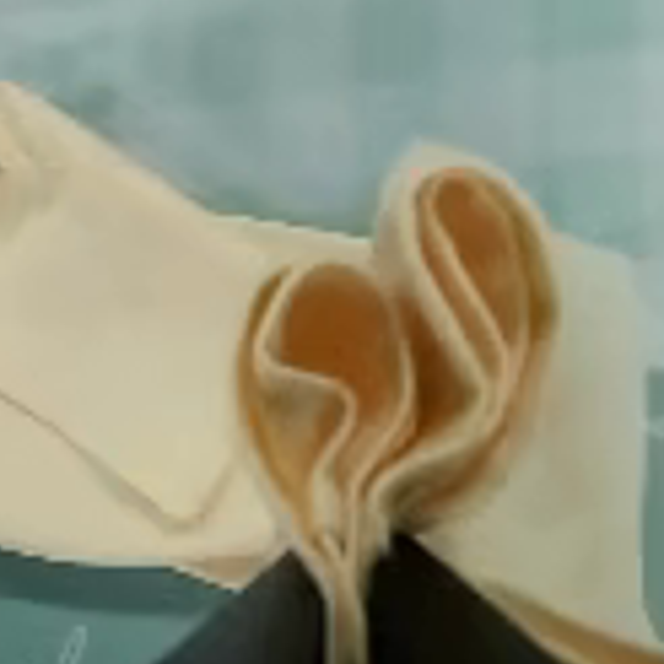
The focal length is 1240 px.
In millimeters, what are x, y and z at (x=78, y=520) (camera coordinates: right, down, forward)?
(-108, 80, 528)

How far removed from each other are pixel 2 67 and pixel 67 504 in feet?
0.707

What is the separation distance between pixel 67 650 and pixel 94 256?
0.565 feet

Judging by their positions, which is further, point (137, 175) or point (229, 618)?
point (137, 175)

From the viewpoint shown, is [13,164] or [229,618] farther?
[13,164]

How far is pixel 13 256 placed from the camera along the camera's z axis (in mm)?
564

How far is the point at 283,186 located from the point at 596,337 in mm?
150

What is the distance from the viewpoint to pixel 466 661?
143mm

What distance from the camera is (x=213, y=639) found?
149 millimetres

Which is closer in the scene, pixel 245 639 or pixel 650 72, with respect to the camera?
pixel 245 639

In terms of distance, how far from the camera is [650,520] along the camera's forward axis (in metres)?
0.439

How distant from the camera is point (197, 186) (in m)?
0.541

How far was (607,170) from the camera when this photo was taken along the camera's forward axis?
0.462 m

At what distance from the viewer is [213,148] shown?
0.539 metres

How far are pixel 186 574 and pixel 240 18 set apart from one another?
240 millimetres

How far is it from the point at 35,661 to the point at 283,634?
42.8 centimetres

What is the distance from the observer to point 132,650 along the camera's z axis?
526 mm

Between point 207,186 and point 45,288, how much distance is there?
0.286 ft

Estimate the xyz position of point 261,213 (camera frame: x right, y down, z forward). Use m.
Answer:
(-0.030, -0.050, 0.525)

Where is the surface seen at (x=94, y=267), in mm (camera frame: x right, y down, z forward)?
(-104, -29, 545)

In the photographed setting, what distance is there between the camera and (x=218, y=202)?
1.757 ft
